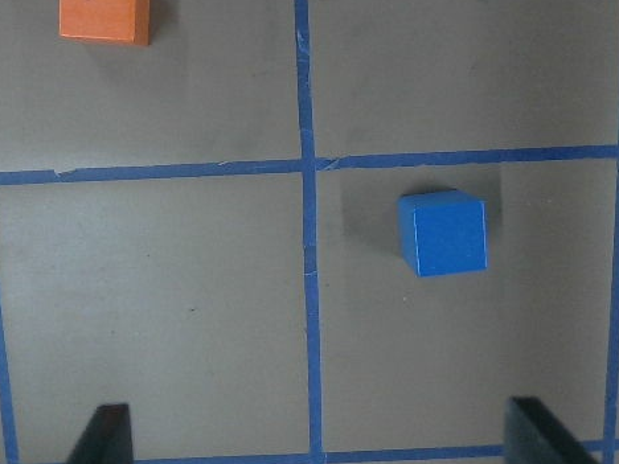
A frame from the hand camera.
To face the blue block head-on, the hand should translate 10.6cm right and 1.2cm up.
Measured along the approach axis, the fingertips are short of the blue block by 25.8cm.
